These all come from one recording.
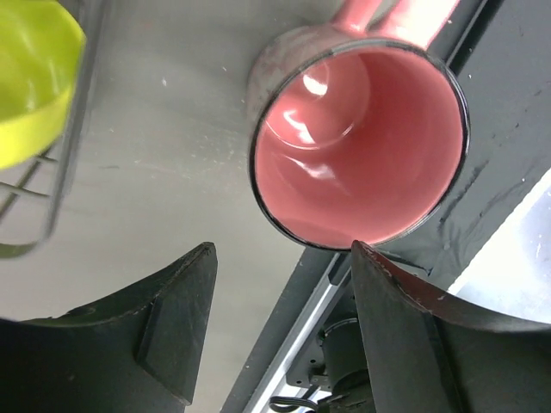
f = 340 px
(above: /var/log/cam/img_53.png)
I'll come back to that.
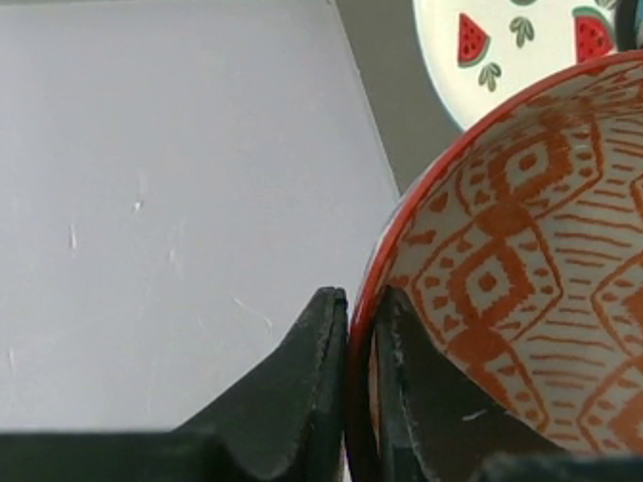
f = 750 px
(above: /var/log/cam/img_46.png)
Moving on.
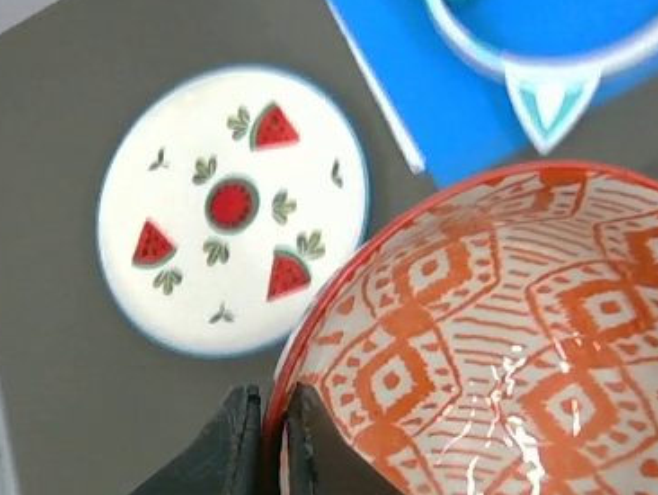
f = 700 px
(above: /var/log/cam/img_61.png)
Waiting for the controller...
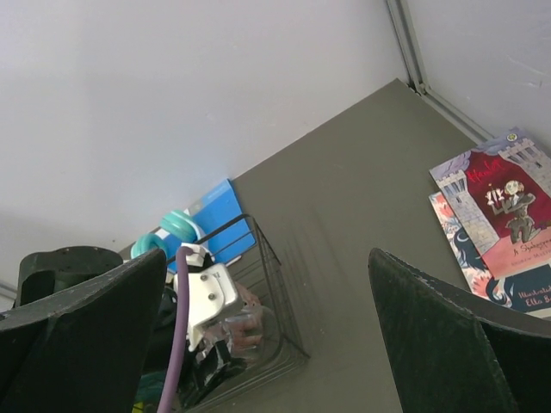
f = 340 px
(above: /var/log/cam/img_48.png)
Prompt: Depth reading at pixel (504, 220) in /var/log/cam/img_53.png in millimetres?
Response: 292 mm

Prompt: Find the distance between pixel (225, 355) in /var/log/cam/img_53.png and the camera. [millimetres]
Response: 365 mm

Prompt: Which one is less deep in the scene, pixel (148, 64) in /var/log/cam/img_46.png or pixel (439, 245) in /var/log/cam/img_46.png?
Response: Pixel (439, 245) in /var/log/cam/img_46.png

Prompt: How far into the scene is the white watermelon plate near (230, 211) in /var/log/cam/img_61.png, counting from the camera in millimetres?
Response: 497 mm

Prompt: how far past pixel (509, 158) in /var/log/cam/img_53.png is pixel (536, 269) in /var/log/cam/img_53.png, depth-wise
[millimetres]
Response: 71 mm

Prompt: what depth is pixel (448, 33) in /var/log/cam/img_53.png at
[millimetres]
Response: 227 mm

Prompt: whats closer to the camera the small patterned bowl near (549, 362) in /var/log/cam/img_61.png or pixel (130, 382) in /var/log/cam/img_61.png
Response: The small patterned bowl near (549, 362) in /var/log/cam/img_61.png

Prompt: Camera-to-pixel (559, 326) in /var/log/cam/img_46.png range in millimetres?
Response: 171 mm

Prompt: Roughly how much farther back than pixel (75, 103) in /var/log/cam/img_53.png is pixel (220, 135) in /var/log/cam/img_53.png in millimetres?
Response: 92 mm

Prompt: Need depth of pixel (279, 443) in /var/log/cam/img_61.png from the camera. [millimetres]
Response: 107 mm

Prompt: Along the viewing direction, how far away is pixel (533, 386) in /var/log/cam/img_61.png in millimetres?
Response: 183 mm

